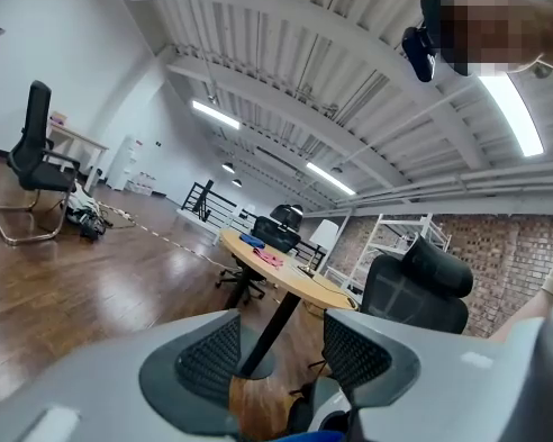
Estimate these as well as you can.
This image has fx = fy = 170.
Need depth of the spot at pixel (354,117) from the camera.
Its depth is about 224.2cm.
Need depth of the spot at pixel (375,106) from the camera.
Its depth is about 182.3cm.
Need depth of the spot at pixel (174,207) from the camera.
Its depth is about 468.0cm.
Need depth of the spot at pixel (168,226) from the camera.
Its depth is about 272.0cm.
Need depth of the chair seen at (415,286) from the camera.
Its depth is about 46.3cm.
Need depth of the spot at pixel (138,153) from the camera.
Its depth is about 283.6cm.
